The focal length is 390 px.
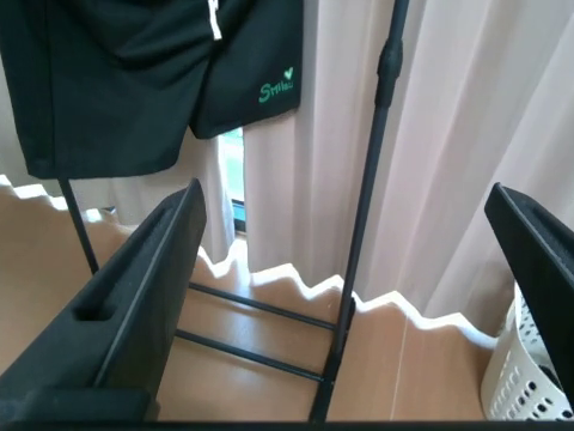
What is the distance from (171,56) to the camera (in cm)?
64.2

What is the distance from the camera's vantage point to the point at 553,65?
0.63 meters

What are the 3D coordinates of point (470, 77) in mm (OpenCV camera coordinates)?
(381, -287, 767)

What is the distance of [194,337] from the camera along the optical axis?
1.11 metres

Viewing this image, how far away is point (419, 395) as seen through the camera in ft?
3.25

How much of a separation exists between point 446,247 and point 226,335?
0.66 m

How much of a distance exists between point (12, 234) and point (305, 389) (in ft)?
3.78

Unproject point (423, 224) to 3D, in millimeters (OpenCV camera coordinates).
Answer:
(375, 24, 1027)

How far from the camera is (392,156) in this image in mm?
846

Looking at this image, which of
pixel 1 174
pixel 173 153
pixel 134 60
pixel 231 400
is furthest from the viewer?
pixel 1 174

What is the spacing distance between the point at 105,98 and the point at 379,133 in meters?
0.44

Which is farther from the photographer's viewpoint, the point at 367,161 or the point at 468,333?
the point at 468,333

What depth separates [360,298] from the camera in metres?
1.19

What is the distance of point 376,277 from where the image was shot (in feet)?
3.70

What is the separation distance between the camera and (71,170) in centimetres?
64.2

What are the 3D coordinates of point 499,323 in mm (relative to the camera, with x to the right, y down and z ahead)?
(607, 309, 1052)

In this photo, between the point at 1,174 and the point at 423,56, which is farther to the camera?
the point at 1,174

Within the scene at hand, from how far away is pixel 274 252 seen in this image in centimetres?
122.5

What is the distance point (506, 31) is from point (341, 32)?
30.6 cm

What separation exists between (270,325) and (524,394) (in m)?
0.67

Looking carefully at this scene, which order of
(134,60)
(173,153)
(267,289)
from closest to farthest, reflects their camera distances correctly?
(134,60)
(173,153)
(267,289)

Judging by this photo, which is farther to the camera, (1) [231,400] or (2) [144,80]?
(1) [231,400]

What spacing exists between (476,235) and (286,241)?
1.807ft
